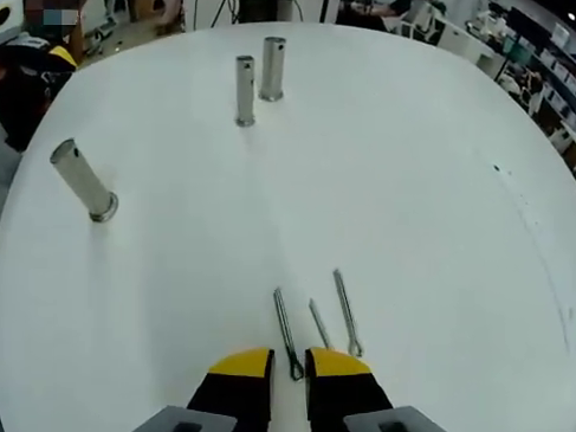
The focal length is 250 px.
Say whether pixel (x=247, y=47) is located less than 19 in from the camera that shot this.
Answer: Yes
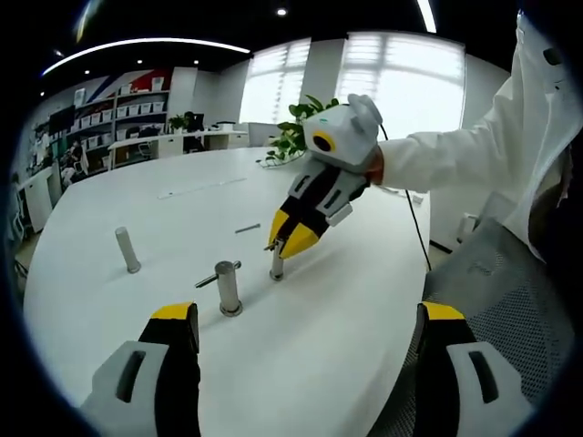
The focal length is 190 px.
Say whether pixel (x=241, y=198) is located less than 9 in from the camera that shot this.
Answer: No
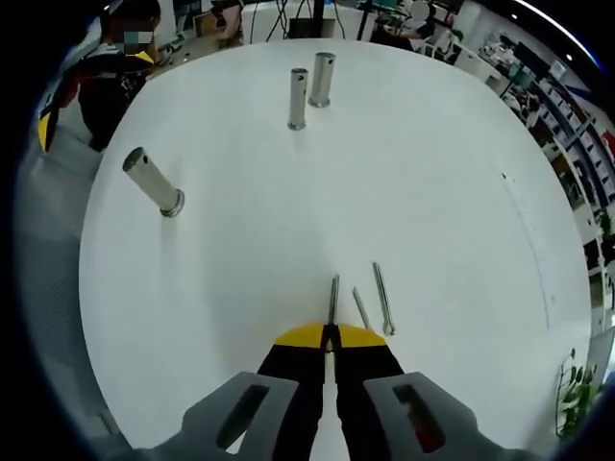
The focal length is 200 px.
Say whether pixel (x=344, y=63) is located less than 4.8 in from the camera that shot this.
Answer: No
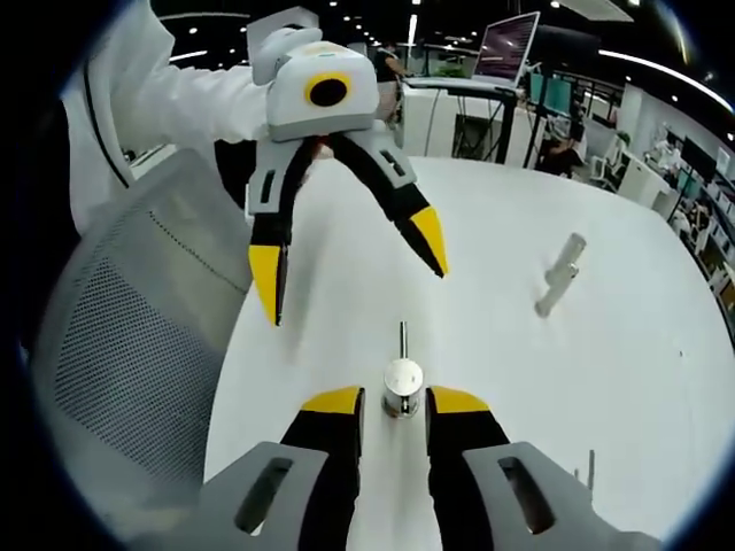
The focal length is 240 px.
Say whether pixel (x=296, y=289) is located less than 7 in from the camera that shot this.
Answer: No
